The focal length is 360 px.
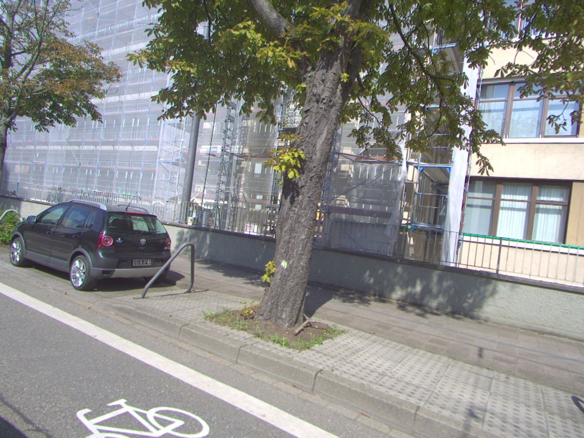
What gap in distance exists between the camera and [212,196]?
17868mm

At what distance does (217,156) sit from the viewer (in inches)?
706

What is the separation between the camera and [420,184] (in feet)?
50.2

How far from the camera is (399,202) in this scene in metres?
12.6

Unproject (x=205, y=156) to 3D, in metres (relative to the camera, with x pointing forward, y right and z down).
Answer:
(18.23, -4.27, -2.96)

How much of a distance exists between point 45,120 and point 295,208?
12.3 metres

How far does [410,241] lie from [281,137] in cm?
875

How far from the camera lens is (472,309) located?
282 inches

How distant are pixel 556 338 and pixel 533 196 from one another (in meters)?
10.2

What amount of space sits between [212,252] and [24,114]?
26.2ft

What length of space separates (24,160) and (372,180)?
36.8m

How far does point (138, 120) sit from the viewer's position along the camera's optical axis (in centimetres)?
2680

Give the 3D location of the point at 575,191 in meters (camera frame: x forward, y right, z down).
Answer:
(13.56, 11.14, -1.03)

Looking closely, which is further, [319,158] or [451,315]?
[451,315]

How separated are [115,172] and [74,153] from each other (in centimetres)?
626

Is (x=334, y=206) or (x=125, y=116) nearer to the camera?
(x=334, y=206)

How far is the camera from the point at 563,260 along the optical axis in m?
13.5

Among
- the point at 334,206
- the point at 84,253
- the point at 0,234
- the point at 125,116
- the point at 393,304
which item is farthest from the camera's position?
the point at 125,116

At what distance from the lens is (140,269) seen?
6807 millimetres

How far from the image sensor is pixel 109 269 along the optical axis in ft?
20.9

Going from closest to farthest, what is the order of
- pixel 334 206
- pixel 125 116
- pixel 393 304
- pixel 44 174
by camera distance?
pixel 393 304
pixel 334 206
pixel 125 116
pixel 44 174

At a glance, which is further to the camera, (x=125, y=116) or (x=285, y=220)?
(x=125, y=116)

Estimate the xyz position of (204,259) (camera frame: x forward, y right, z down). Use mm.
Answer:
(11418, -2717, 1233)
